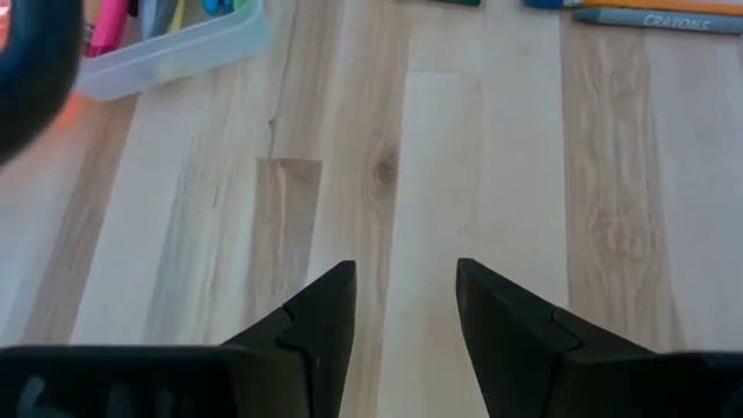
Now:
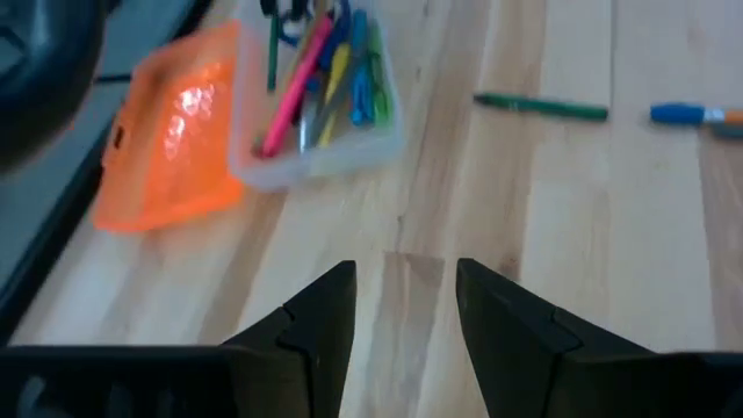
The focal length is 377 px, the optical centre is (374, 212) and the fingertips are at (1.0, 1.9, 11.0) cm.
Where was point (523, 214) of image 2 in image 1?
[399, 108]
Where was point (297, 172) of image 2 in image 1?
[146, 71]
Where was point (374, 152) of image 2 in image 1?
[235, 44]
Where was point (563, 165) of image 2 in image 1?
[439, 53]
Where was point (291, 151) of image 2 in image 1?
[133, 43]
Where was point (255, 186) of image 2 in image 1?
[97, 95]
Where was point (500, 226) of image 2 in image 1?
[377, 123]
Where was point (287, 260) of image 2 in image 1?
[145, 178]
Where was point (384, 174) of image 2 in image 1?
[251, 72]
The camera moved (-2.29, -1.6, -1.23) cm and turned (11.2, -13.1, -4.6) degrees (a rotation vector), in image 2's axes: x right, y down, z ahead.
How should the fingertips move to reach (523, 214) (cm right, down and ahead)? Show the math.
Same point in image 1: (399, 108)
Lens distortion: small
With the camera's turn undone = (399, 108) rotated by (-11.2, 13.1, 4.6) degrees = (492, 187)
Disparity in x = 492 - 523 = -31 px
Pixels from centre = 492 - 374 = 118 px
Depth = (focal length × move right - pixels from centre × move ahead) / disparity = (377 × (-2.29) - 118 × (-1.23)) / (-31) = (-863.33 - (-145.14)) / (-31) = -718.19 / (-31) = 23.2 cm
Right of the camera = (x - centre x) × depth / focal length = (523 - 374) × 23.2 / 377 = 9.2 cm
Down from the camera = (y - centre y) × depth / focal length = (214 - 212) × 23.2 / 377 = 0.1 cm
From the fingertips = (right, down, depth) - fingertips = (9.2, 0.1, 23.2) - (1.0, 1.9, 11.0) = (8.2, -1.8, 12.2) cm
Is that point where the fingertips would close? no
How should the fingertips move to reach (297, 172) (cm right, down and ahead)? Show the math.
Same point in image 1: (146, 71)
Lens distortion: small, but the shift is too small to rely on once the turn is undone
Depth ≈ 27.1 cm
Right of the camera = (x - centre x) × depth / focal length = (297 - 374) × 27.1 / 377 = -5.5 cm
Down from the camera = (y - centre y) × depth / focal length = (172 - 212) × 27.1 / 377 = -2.9 cm
From the fingertips = (right, down, depth) - fingertips = (-5.5, -2.9, 27.1) - (1.0, 1.9, 11.0) = (-6.5, -4.8, 16.1) cm
Is that point where the fingertips would close? no
